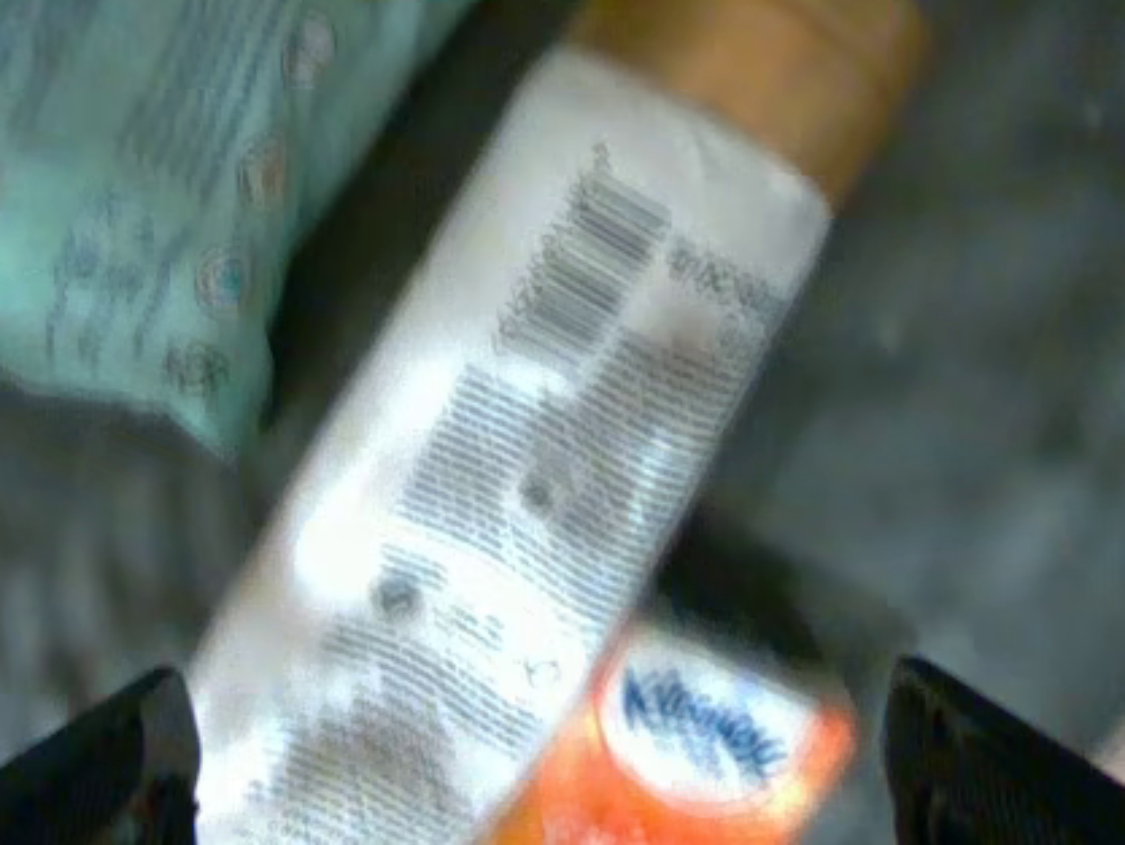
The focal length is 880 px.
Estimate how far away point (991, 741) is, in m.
0.076
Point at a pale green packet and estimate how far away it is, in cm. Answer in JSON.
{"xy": [168, 63], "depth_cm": 13.4}
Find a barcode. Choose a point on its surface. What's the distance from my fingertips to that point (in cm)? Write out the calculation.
Where the fingertips would meet: at (536, 713), depth ≈ 9.5 cm
Barcode: at (592, 263), depth ≈ 11.5 cm
Forward = object depth - fingertip depth = 11.5 - 9.5 = 2.0 cm
Right of the fingertips ≈ 0.7 cm
Down from the fingertips ≈ -5.2 cm
Total distance = sqrt(forward^2 + right^2 + down^2) = sqrt(2.0^2 + 0.7^2 + (-5.2)^2) = 5.6 cm
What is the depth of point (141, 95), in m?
0.135
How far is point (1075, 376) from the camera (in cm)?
15.2
